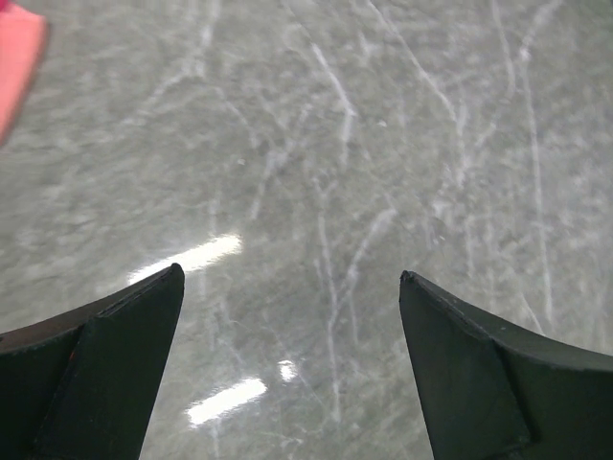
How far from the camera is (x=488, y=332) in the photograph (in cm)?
8.5

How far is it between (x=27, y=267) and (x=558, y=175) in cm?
64.4

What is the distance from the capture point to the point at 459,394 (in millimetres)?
91

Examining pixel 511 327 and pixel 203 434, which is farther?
pixel 203 434

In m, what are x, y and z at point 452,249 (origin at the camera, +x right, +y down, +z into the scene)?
(0.181, 0.021, 0.459)

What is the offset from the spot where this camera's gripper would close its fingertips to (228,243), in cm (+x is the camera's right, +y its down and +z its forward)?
(-8.0, -0.5, 27.0)

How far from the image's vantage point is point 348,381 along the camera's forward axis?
0.424 meters

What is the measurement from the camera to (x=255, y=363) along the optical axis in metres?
0.411

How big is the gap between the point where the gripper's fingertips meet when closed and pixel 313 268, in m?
0.283

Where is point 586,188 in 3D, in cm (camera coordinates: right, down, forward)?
(37.7, -5.9, 49.7)

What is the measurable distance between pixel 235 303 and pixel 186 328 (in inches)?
2.28

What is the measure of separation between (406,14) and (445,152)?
188mm

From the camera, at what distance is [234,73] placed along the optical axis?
1.440 feet

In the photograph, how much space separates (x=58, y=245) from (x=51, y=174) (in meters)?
0.077

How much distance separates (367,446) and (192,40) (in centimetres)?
50.9

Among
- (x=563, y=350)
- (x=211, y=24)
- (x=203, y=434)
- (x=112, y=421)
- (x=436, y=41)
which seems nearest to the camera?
(x=563, y=350)

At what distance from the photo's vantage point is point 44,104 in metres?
0.404

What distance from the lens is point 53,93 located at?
40.6cm

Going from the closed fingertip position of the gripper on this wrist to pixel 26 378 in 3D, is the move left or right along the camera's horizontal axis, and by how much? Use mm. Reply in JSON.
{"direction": "left", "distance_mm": 44}

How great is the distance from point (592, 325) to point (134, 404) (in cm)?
56.4

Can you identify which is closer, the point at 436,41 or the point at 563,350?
the point at 563,350

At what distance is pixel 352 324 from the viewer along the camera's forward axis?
0.431 m

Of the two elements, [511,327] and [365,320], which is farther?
[365,320]

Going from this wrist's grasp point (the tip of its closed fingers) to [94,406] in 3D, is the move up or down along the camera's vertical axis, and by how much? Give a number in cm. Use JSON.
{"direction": "down", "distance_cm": 2.4}

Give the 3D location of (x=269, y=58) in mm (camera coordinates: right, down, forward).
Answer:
(-43, -208, 447)

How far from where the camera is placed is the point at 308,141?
44.4 centimetres

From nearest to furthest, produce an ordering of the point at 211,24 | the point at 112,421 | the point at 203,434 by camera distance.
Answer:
the point at 112,421 → the point at 203,434 → the point at 211,24
